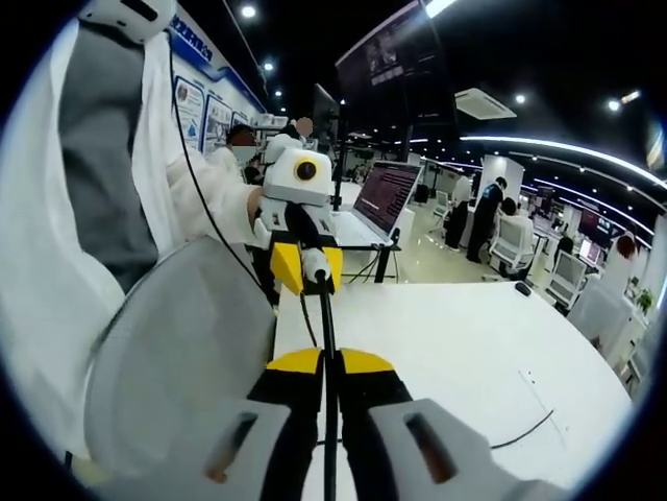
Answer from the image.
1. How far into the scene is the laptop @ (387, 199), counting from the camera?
From the lens, the laptop @ (387, 199) is about 68.3 centimetres away.
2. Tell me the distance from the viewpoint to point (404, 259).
Seen from the camera, point (404, 259) lies at a depth of 297.1 centimetres.
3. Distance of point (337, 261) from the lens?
The depth at point (337, 261) is 20.0 centimetres.
